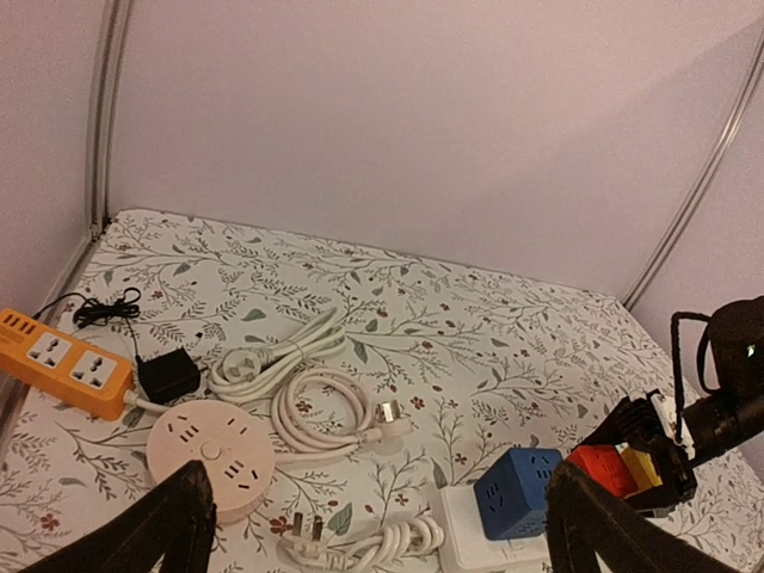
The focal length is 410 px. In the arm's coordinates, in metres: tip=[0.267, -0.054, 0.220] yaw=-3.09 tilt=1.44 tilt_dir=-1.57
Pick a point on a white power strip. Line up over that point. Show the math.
White power strip: at (466, 552)
Spot straight below the gripper: below the picture
Gap right in the picture ≈ 0.144 m
Gap up in the picture ≈ 0.060 m
Picture right, in the arm's axes = (cos(yaw), sin(yaw)) = (cos(-3.09), sin(-3.09)) = (-0.999, -0.052)
Picture up, in the arm's axes = (-sin(yaw), cos(yaw)) = (0.052, -0.999)
Move = gap right × picture right + gap up × picture up = 0.144 × (-0.999, -0.052) + 0.060 × (0.052, -0.999) = (-0.141, -0.067) m
Target = tip + move = (0.267, -0.054) + (-0.141, -0.067) = (0.126, -0.121) m
Distance to move = √((-0.141)² + (-0.067)²) = 0.156 m
Lined up before moving (within 0.02 m)? 0.156 ≥ 0.02, so no
